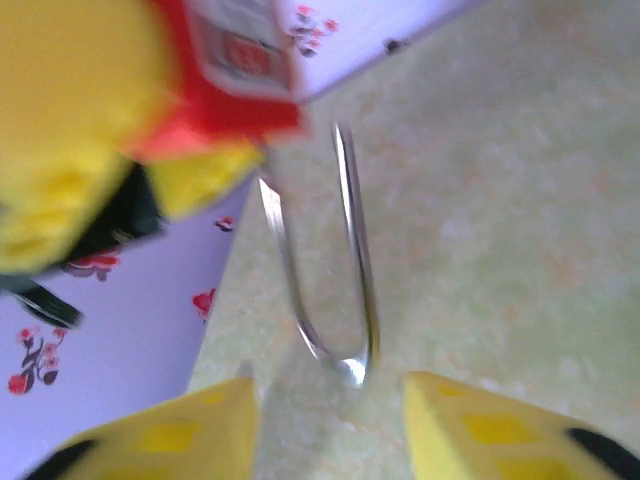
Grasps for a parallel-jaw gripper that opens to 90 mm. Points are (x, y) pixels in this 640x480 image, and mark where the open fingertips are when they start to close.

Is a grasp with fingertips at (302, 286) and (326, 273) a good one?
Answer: No

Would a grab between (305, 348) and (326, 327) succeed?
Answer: Yes

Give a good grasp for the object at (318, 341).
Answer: [[304, 353], [314, 299]]

